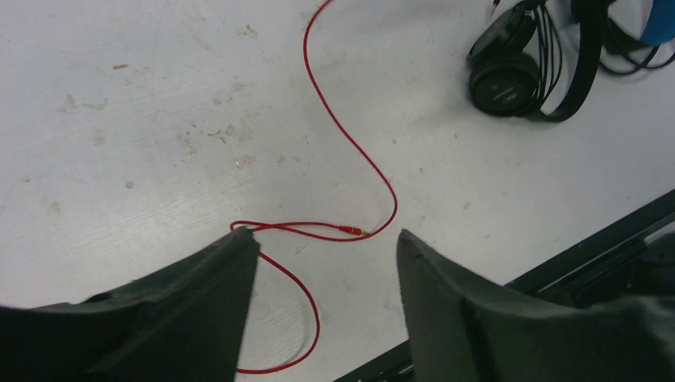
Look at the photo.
The left/right displacement of the black headphones @ 512,83 relative to the tool tip is 0.187 meters to the right.
Measured from the camera, the black headphones @ 512,83 is 0.357 meters away.
